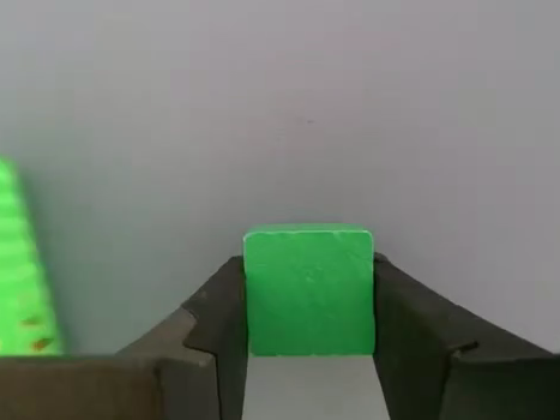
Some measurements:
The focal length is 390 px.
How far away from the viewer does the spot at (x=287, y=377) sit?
That's 12.5 cm.
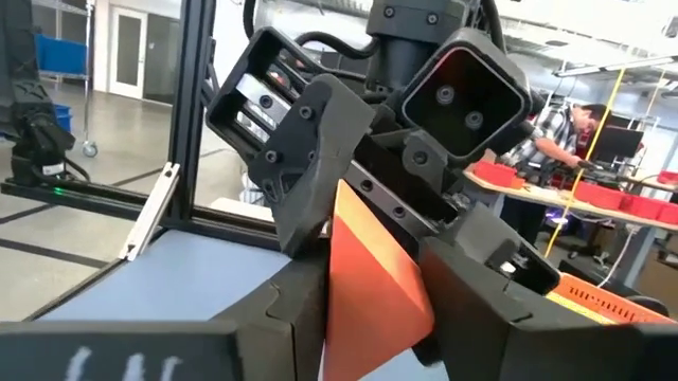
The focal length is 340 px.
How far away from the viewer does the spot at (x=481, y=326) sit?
That's 6.7 cm.
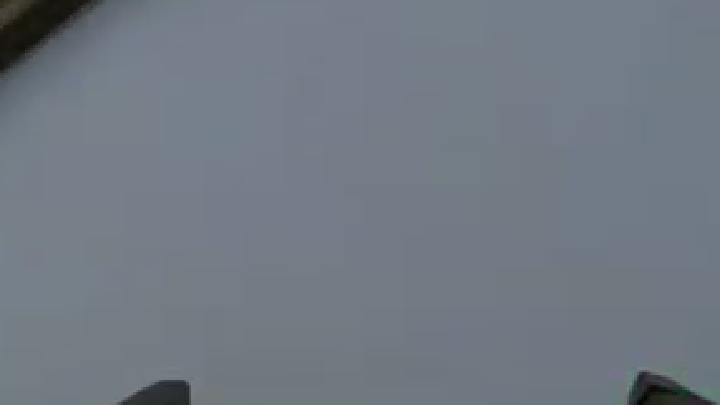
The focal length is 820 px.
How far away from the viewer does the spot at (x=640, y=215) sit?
That's 27.4 cm.
